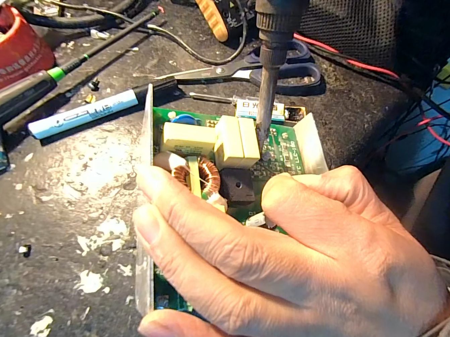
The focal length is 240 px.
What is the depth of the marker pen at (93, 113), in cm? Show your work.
Edges: (29, 133), (176, 82)
True span across the line of sight ≈ 15.2 cm
Apparent span = sqrt((176 - 29)^2 + (133 - 82)^2) = 156 px
Distance = focal length * true span / apparent span = 240 * 15.2 / 156 = 23.4 cm
